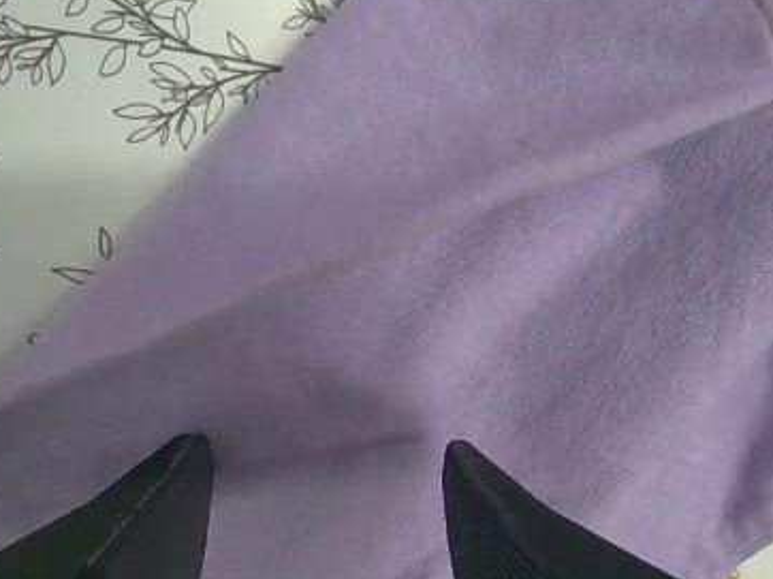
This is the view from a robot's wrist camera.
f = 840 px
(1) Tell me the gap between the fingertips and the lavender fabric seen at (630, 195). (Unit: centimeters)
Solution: 7.1 centimeters
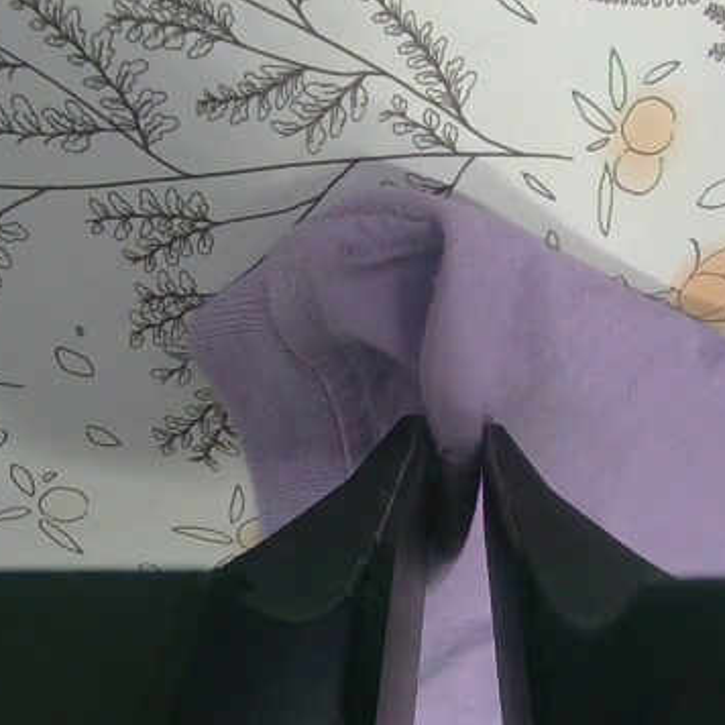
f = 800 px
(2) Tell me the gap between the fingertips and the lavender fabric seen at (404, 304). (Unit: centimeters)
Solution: 2.7 centimeters
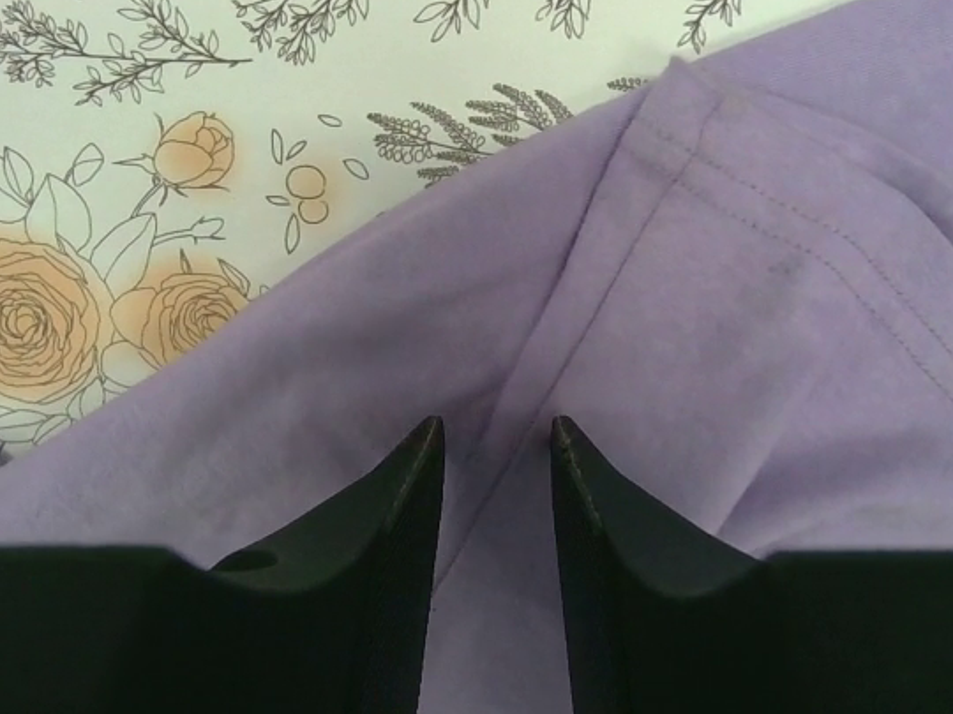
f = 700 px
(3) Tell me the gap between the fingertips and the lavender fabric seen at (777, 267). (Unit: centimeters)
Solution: 7.1 centimeters
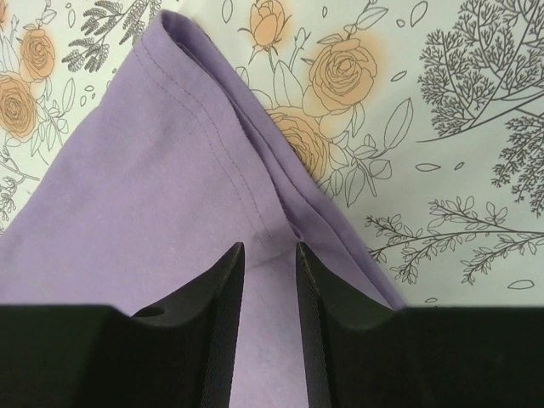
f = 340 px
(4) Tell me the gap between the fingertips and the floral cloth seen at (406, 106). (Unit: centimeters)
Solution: 8.2 centimeters
